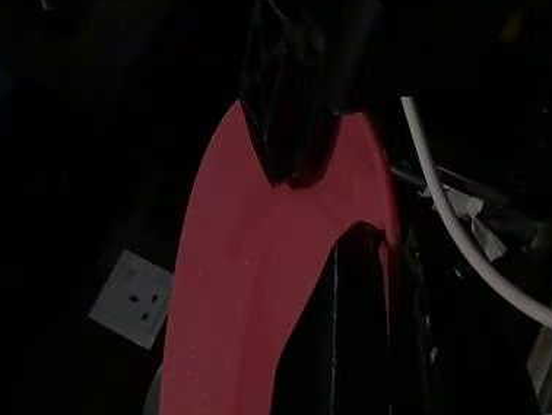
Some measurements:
how far away is the spot at pixel (x=349, y=91) from the camera in this shot
(in meters)
=> 0.116 m
If I'm looking through this camera, how far away is the spot at pixel (x=135, y=342)? (in meters)
=> 0.653 m
Has the spot at pixel (x=243, y=383) got more than 0.5 m of space between it and the camera?
=> No
What distance separates the spot at pixel (x=135, y=342) from the spot at pixel (x=114, y=285)? (in meters)
=> 0.065 m
Which object lies further away from the lens, the spot at pixel (x=238, y=357) or the spot at pixel (x=132, y=294)?
=> The spot at pixel (x=132, y=294)
Tell me how far it is between the spot at pixel (x=330, y=260) and the spot at pixel (x=238, y=357). (in meters)
=> 0.139 m
